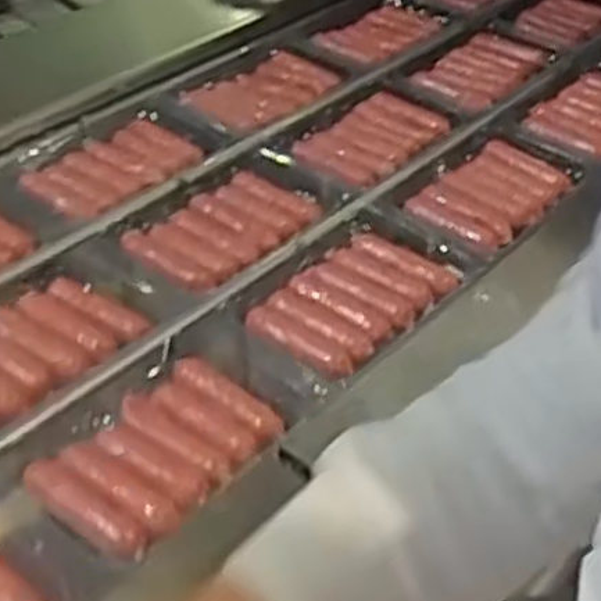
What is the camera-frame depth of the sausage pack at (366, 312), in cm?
69.4
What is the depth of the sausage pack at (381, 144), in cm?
87.0
